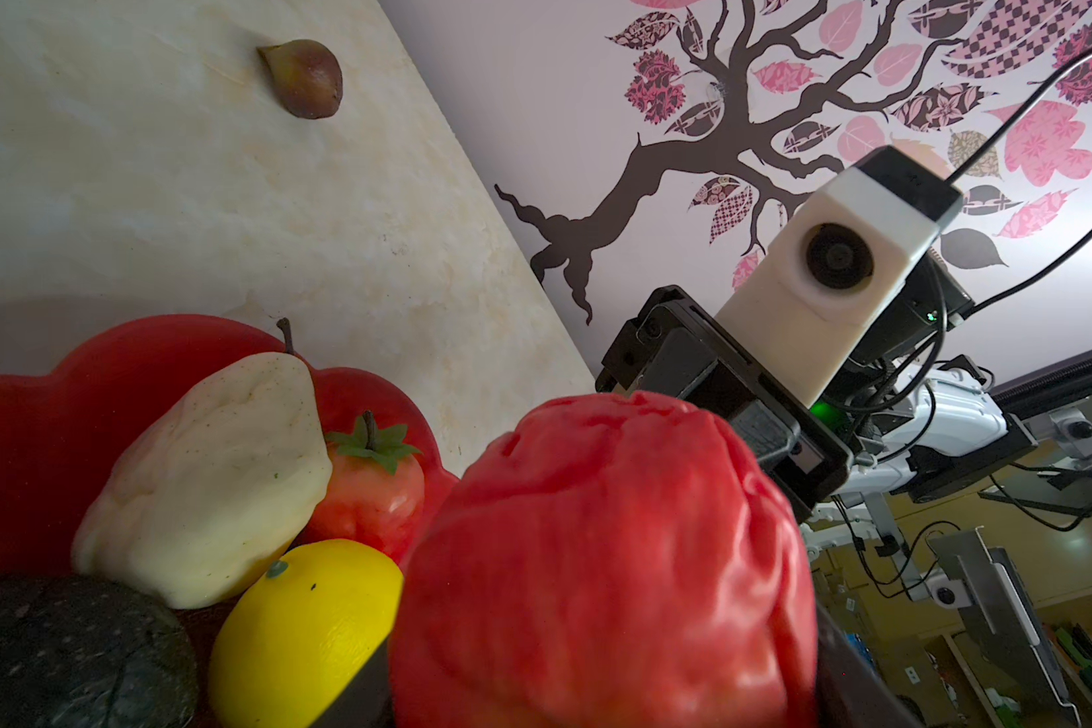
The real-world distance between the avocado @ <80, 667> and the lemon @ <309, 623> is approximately 5.4 cm.
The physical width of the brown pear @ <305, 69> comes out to 5.0 cm.
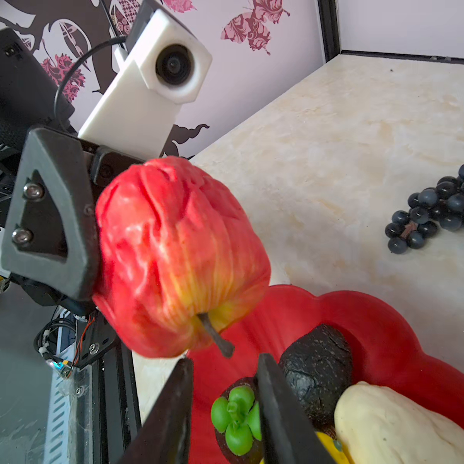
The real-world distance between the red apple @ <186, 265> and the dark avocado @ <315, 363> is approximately 19.2 cm.
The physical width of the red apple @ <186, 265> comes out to 6.0 cm.
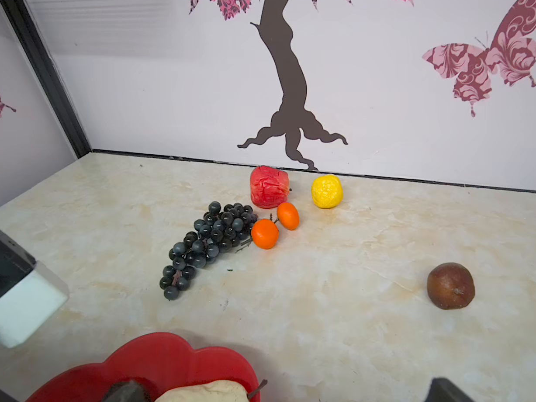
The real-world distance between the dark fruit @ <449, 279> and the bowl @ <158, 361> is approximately 33.0 cm.
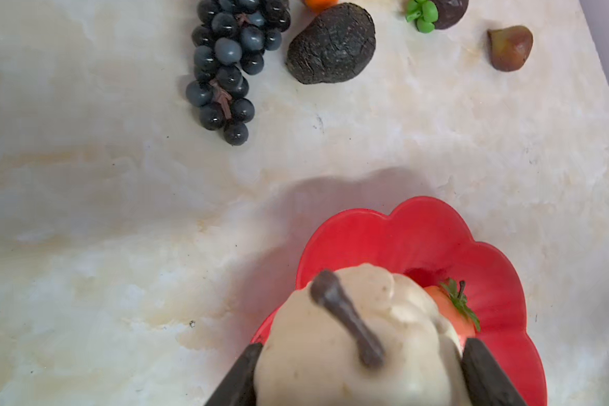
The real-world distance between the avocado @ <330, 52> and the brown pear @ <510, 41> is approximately 25.5 cm.
